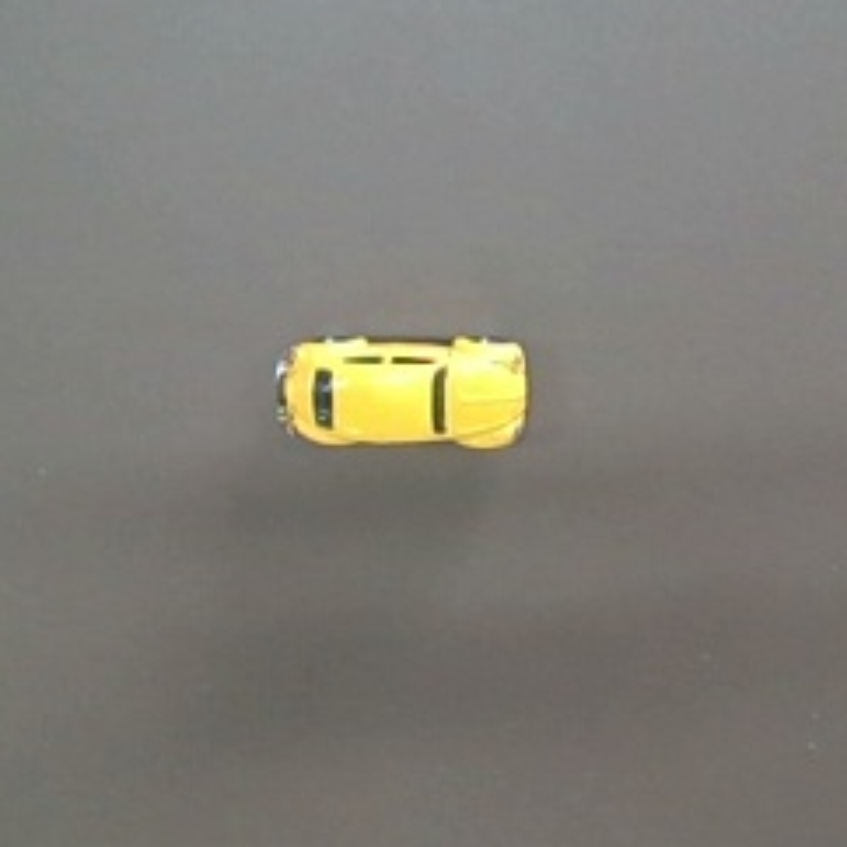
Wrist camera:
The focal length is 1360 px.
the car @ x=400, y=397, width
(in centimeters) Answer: It measures about 5 centimeters.
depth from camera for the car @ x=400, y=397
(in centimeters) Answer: Roughly 58 centimeters.
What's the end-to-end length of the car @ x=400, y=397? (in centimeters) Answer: I make the car @ x=400, y=397 about 11 centimeters.
